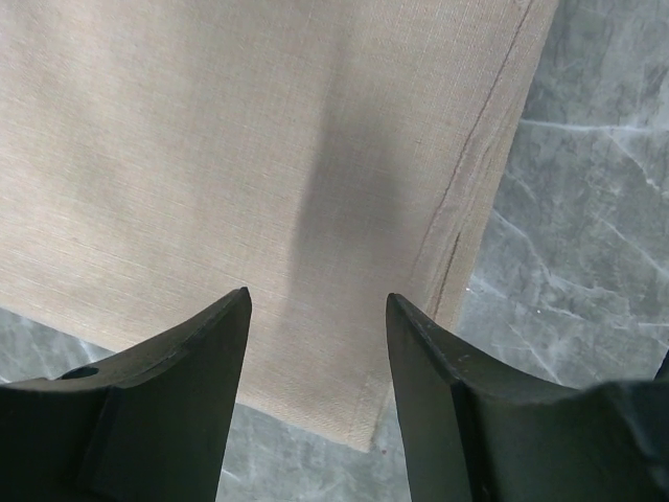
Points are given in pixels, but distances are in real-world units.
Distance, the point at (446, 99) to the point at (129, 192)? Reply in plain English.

The straight-line distance between the point at (446, 99) and the point at (129, 192) is 15.7 cm.

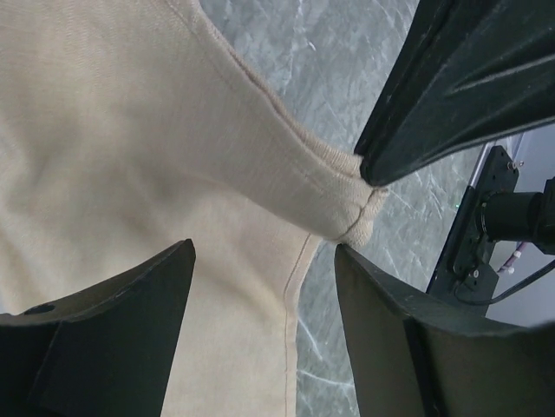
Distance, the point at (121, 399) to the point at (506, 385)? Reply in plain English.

The straight-line distance between the point at (121, 399) and the point at (506, 385) is 8.4 cm.

